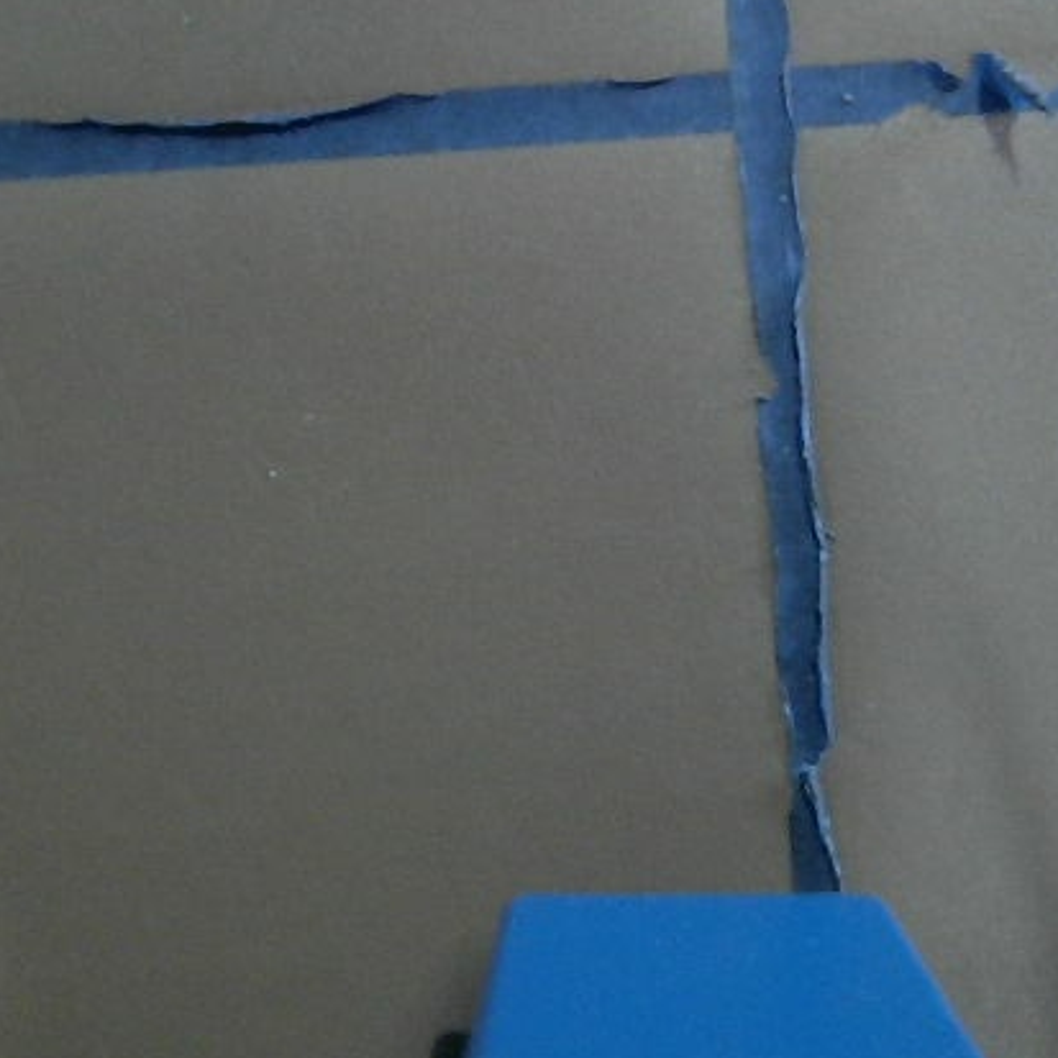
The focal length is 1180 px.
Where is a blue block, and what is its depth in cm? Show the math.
Position in the image: (813, 984)
Endpoints: (493, 984), (936, 984)
Span in pixels = 936 − 493 = 443 px
Real span ≈ 4.9 cm
Depth = focal length × real span ÷ span in pixels = 1180 × 4.9 ÷ 443 = 13.1 cm
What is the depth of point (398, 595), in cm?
19.6
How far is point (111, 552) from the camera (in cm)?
19.8
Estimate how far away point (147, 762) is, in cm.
19.6
